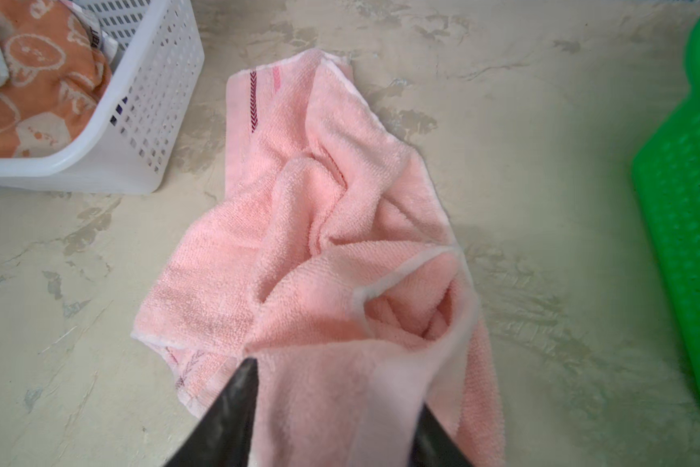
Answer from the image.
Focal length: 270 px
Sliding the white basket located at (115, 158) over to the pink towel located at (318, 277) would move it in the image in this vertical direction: down.
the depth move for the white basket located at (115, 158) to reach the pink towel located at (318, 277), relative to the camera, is closer
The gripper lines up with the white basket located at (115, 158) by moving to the left.
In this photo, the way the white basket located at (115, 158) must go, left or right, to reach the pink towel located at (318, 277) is right.
